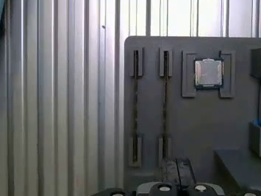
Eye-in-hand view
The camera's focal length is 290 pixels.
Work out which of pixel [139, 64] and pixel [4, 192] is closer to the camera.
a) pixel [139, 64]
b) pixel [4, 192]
a
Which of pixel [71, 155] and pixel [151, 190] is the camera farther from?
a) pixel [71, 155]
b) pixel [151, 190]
a
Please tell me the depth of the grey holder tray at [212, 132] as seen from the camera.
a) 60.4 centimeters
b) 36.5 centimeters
b
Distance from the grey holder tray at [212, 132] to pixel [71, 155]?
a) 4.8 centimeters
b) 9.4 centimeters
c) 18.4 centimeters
c
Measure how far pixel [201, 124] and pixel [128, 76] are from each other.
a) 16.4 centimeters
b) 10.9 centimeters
b
